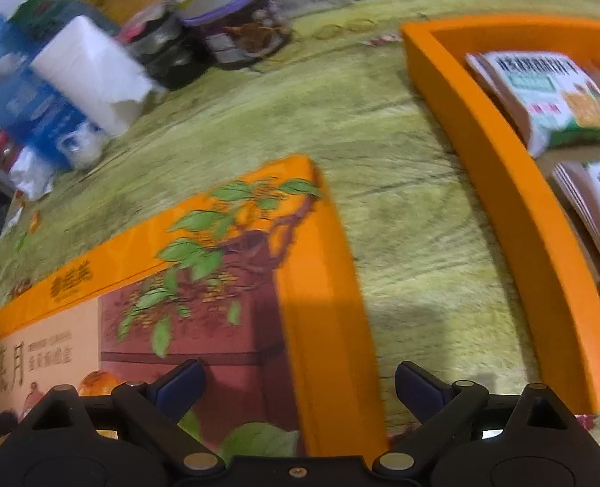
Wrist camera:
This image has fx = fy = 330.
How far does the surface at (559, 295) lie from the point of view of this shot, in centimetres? 9.5 cm
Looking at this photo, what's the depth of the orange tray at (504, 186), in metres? 0.127 m
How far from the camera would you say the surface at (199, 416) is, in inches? 4.7 in
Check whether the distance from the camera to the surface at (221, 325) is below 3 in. No
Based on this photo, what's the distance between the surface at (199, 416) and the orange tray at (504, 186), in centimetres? 16.5 cm
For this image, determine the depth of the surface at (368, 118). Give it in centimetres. 22.5 cm
